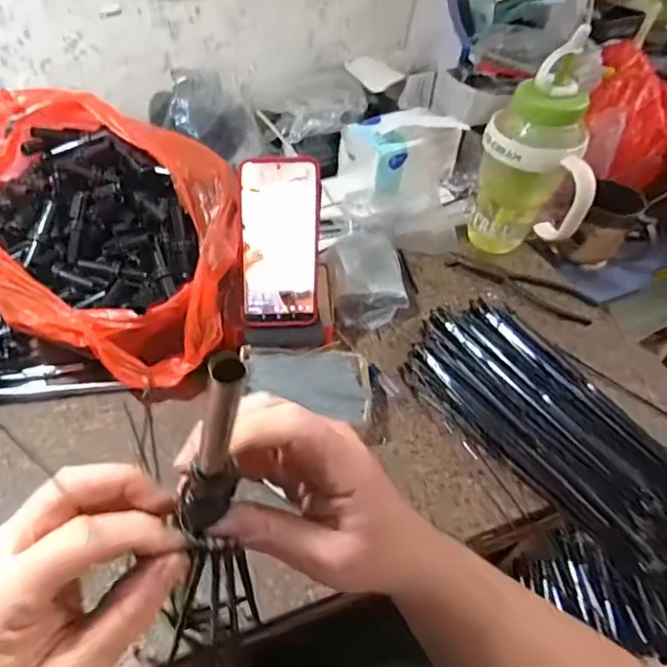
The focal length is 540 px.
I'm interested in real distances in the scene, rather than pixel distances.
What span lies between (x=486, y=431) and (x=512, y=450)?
2.8 cm

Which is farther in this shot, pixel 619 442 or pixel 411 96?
pixel 411 96

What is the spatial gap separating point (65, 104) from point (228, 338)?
0.298 metres

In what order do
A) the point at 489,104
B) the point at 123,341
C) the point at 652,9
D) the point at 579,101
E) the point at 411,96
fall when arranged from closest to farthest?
the point at 123,341 → the point at 579,101 → the point at 489,104 → the point at 411,96 → the point at 652,9

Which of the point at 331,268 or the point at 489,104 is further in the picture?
the point at 489,104

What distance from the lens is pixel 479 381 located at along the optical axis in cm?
58.7

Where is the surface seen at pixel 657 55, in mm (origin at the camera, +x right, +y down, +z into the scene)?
(594, -531, 1105)

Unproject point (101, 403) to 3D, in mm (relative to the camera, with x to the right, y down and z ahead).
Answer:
(-247, 73, 536)

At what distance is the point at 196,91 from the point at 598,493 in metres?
0.642

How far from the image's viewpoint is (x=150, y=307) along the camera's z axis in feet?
1.597

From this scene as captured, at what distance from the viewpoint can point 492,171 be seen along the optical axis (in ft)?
2.287

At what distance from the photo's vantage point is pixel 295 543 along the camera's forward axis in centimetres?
23.0

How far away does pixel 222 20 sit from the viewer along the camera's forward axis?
710 millimetres

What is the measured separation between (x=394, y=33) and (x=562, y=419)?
2.100 feet

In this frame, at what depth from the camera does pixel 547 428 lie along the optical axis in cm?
56.6

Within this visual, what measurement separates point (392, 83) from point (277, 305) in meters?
0.483

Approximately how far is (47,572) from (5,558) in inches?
0.95

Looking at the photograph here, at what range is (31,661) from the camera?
0.596 feet

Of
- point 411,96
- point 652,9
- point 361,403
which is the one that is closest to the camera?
point 361,403

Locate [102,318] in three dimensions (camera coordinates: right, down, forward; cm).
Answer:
(-22.0, -1.4, 47.6)

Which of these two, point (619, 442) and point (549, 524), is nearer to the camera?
point (549, 524)

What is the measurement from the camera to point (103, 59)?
0.664 meters

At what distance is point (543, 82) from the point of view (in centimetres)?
60.2
